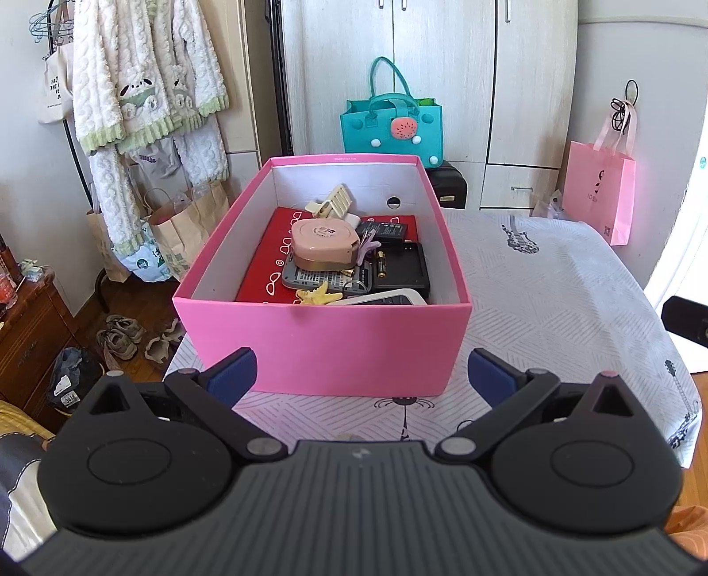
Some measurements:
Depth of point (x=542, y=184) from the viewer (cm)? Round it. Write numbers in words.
one hundred twenty-one centimetres
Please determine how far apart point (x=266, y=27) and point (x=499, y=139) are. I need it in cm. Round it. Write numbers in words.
one hundred eight centimetres
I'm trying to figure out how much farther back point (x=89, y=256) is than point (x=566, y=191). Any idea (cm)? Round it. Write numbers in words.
twenty-two centimetres
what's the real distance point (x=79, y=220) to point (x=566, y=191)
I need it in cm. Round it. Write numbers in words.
two hundred seven centimetres
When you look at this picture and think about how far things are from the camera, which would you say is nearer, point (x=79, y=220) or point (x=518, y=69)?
point (x=518, y=69)
